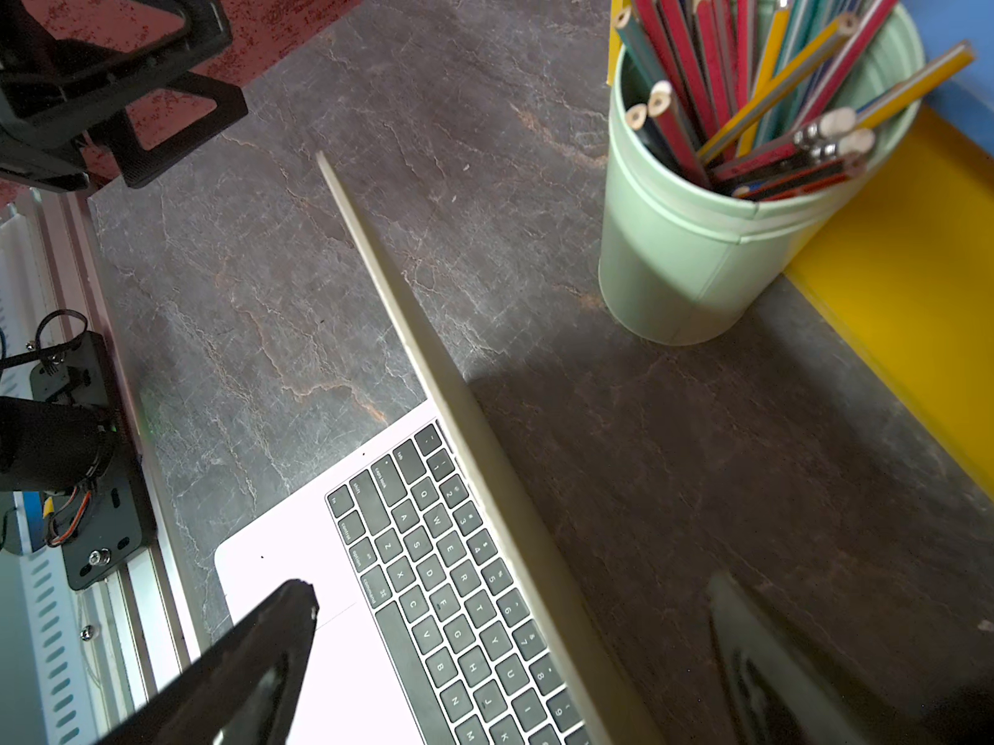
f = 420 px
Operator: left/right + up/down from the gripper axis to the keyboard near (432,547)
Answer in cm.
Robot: 4.9 left, 13.8 down
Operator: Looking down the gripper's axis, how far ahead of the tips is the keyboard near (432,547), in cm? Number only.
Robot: 13.5
